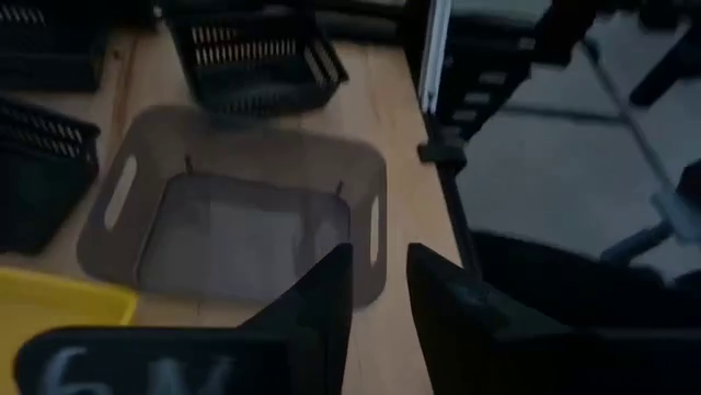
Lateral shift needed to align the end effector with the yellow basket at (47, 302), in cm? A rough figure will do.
left 23
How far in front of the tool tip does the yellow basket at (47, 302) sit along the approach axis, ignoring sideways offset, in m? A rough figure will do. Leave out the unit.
0.11
